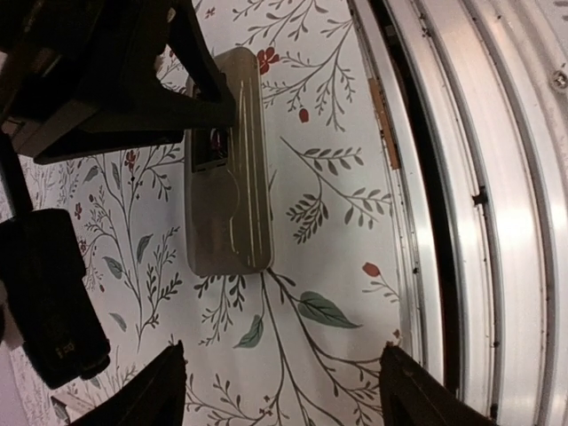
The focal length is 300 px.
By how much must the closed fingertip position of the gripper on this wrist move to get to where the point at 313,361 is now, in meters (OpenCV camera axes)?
(0.016, 0.028, 0.051)

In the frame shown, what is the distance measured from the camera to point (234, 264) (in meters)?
0.145

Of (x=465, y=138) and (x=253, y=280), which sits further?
(x=253, y=280)

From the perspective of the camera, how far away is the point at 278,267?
0.158m

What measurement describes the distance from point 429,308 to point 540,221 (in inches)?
2.66

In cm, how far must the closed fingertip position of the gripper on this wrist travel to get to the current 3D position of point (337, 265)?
6.2

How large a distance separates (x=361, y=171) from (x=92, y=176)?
23.8cm

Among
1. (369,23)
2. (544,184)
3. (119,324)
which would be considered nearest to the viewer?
(544,184)

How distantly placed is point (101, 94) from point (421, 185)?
0.131 meters

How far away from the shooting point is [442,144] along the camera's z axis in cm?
12.7

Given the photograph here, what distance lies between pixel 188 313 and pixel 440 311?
0.487 ft

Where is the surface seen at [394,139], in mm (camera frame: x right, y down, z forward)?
(55, -34, 138)

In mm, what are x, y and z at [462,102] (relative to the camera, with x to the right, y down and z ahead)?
(88, -52, 123)

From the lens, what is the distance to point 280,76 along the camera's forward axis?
0.547ft

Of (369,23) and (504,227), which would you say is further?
(369,23)

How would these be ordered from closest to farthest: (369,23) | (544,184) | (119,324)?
(544,184)
(369,23)
(119,324)

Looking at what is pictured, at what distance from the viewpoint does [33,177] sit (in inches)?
12.88

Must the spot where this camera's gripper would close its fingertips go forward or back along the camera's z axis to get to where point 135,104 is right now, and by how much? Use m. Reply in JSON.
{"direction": "back", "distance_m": 0.021}

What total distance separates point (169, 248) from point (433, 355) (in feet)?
0.556

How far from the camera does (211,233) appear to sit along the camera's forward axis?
149 millimetres

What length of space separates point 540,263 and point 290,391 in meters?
0.145

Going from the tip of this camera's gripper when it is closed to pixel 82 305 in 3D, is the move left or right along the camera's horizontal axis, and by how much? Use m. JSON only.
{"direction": "left", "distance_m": 0.055}

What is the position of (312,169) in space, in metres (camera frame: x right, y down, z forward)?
(0.016, -0.021, 0.154)

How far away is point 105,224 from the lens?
0.229 metres

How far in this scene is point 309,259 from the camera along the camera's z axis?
15.1cm

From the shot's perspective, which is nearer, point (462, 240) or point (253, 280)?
point (462, 240)

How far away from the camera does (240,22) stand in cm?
18.4
